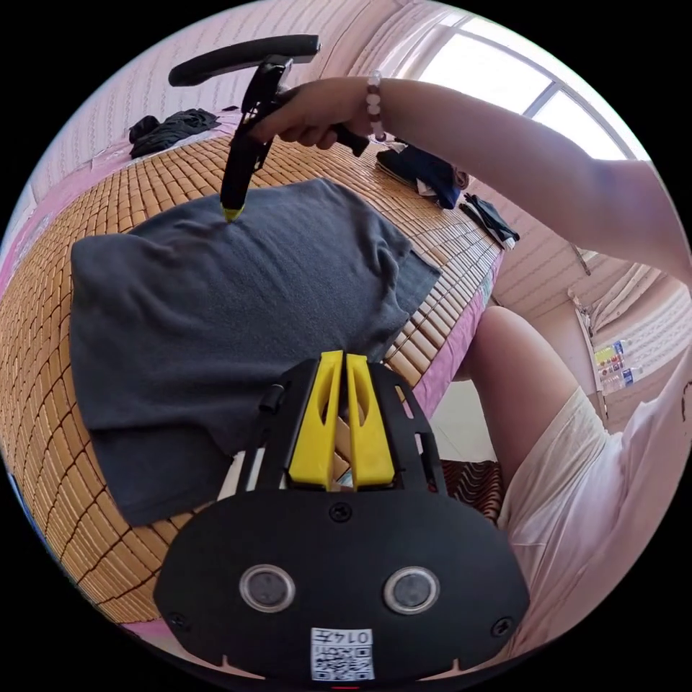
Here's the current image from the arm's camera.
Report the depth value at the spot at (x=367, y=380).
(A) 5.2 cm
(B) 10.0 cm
(B)
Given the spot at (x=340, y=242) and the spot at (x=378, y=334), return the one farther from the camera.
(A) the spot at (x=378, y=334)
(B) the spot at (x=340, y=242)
(B)
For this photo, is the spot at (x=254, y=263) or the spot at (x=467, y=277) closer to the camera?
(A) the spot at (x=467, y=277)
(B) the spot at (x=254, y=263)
(B)
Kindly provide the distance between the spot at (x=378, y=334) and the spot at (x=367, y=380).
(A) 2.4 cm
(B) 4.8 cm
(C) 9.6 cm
(C)
